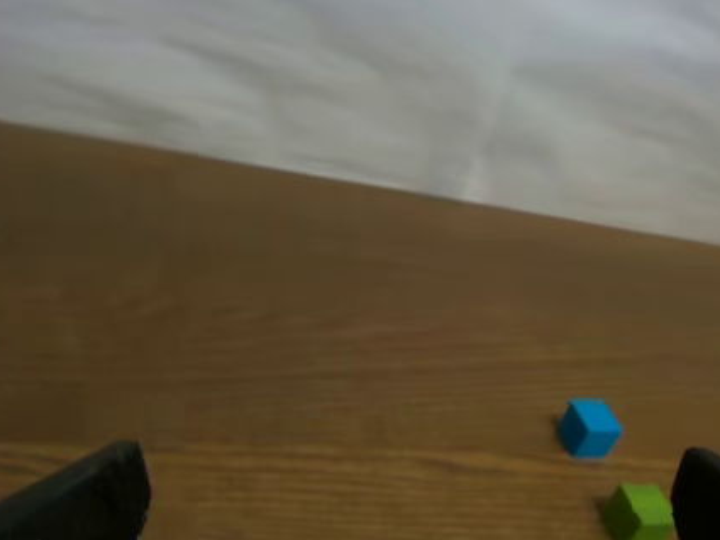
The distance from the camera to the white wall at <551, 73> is 58.9 cm.
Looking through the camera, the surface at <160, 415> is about 30.6 cm away.
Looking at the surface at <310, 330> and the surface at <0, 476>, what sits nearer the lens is the surface at <0, 476>.
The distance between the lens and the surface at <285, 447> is 30.5 cm.
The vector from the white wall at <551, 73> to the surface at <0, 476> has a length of 58.6 cm.
